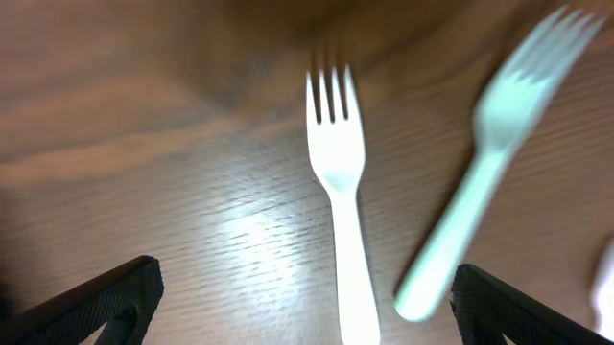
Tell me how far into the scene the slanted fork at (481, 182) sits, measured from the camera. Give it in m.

About 0.145 meters from the camera.

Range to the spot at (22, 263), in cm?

17.5 centimeters, roughly.

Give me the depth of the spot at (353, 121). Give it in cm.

Maybe 14.3 centimeters.

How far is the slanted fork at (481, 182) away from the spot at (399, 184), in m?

I'd say 0.037 meters.

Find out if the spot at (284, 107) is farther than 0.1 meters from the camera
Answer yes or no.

Yes

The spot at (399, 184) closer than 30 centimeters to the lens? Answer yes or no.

Yes

